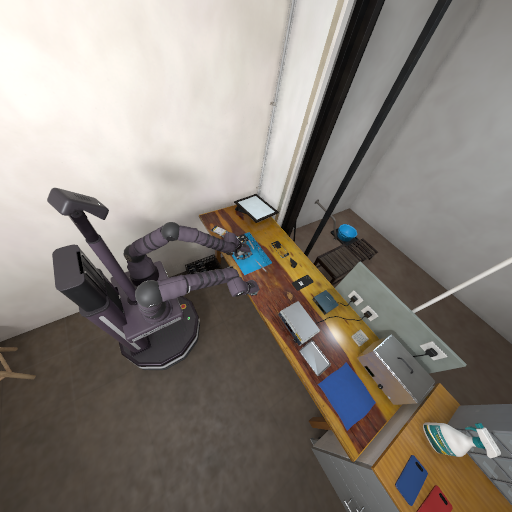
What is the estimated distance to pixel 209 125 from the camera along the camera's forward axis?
4.249ft

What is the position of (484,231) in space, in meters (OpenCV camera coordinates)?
(2.431, -0.261, 2.191)

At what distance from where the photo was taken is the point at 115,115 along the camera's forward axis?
102.3 cm

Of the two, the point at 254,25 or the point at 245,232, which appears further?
the point at 245,232

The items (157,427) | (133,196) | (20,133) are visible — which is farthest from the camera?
(157,427)

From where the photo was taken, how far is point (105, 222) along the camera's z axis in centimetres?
139.6

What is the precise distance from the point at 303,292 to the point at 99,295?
1171mm

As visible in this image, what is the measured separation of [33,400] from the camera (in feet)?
4.838

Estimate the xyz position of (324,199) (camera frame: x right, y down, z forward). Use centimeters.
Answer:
(92.7, -76.5, 278.7)

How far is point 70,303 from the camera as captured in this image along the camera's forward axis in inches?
68.96

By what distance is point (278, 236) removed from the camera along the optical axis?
5.755ft

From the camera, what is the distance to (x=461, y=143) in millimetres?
2110

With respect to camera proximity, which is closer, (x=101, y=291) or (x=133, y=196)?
(x=101, y=291)

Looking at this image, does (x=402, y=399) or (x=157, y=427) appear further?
(x=157, y=427)

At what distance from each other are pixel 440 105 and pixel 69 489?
14.333 ft

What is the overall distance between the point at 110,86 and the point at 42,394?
2.071 meters

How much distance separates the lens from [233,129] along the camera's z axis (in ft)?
4.582

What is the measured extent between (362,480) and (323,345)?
23.03 inches

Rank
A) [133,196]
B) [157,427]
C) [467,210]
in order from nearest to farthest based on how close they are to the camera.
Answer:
[133,196] → [157,427] → [467,210]

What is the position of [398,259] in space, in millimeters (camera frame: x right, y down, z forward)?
(1995, 49, 2884)

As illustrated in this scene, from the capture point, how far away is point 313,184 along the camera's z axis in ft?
7.834

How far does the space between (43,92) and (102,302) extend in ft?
3.002

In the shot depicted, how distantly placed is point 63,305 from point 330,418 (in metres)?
2.144
